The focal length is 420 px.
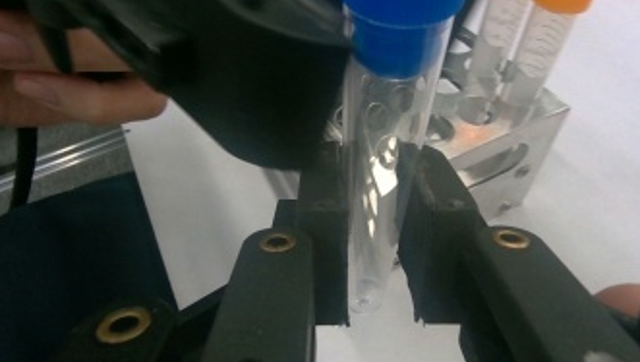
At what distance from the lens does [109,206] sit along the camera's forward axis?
0.306m

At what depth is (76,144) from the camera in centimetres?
119.3

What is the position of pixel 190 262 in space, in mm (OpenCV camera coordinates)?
(-70, 44, 233)

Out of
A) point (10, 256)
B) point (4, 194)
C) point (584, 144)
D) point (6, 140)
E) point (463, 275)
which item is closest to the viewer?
point (463, 275)

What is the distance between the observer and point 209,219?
250 mm

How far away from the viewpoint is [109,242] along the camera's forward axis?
28.2cm

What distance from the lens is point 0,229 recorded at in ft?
0.971

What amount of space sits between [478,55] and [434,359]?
14.0cm

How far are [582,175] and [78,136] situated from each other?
128.4cm

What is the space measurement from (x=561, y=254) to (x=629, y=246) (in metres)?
0.037

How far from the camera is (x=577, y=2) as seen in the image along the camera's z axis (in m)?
0.144

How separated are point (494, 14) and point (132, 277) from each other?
0.244 meters

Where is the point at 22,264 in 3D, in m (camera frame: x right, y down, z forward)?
(-0.189, 0.053, 0.275)

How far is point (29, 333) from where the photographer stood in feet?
0.804

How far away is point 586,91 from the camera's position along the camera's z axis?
0.949 feet

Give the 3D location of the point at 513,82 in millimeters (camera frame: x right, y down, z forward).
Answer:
(84, -43, 177)

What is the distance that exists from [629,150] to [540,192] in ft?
0.234

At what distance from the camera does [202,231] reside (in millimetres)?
245

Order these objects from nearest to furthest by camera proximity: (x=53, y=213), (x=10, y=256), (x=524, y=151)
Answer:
(x=524, y=151) → (x=10, y=256) → (x=53, y=213)

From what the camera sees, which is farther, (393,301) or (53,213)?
(53,213)

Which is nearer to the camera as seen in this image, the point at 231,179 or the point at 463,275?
the point at 463,275

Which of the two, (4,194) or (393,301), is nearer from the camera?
(393,301)

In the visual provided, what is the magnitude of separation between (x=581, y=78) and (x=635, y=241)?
13.8cm
